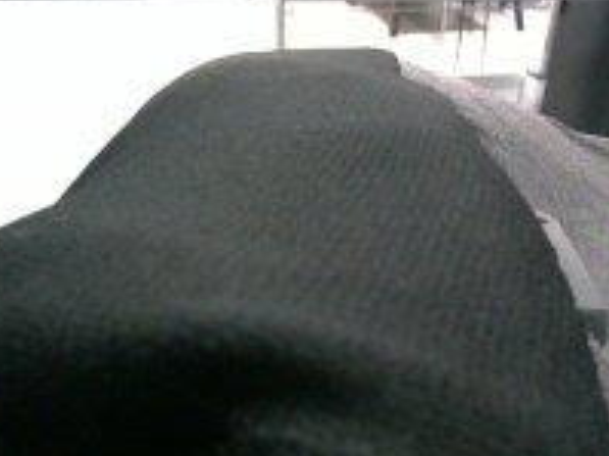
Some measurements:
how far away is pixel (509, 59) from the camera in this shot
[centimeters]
192.9 centimeters
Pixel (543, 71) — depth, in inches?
74.5 inches
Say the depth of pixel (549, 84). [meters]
1.909 meters
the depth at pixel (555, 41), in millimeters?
1863 millimeters
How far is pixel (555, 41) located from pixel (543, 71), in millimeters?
90 millimeters
